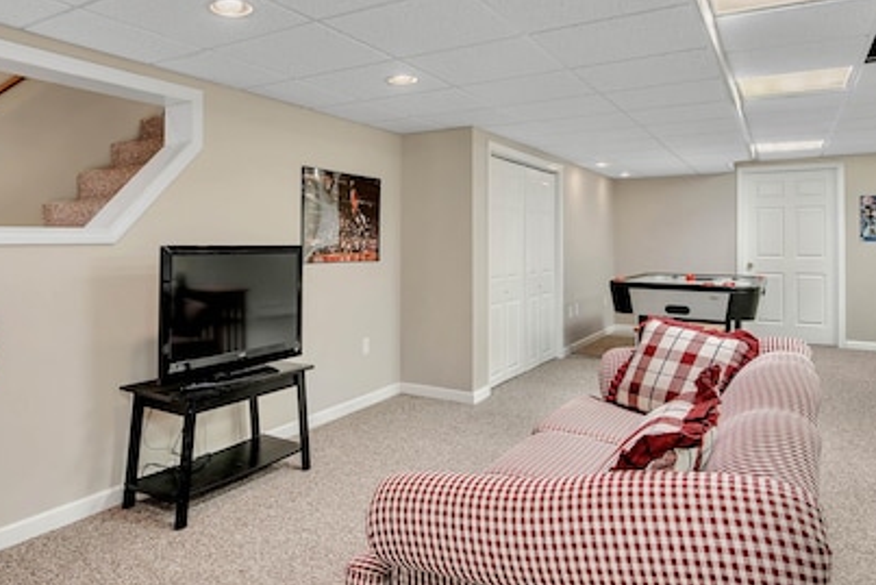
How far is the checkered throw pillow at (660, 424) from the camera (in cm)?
148.2
